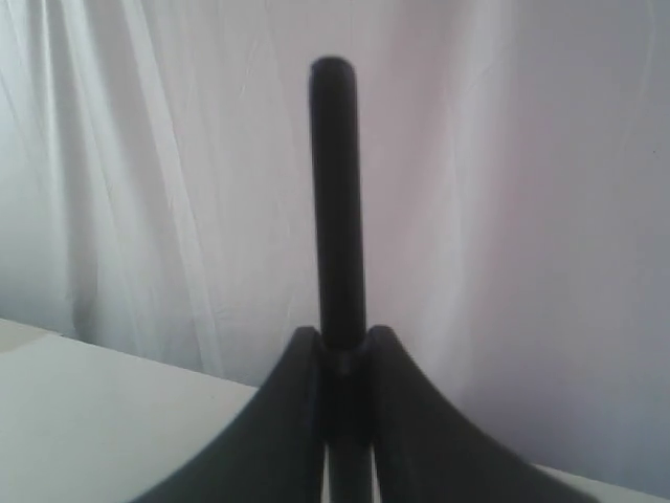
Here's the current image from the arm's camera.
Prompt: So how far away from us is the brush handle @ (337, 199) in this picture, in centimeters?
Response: 9.6 cm

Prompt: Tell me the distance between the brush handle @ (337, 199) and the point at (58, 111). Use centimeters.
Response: 132.2 cm

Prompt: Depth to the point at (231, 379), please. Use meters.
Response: 1.062 m

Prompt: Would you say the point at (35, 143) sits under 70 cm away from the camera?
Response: No

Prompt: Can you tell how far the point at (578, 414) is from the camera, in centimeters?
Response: 64.9 cm

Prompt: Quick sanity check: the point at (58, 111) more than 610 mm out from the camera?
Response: Yes

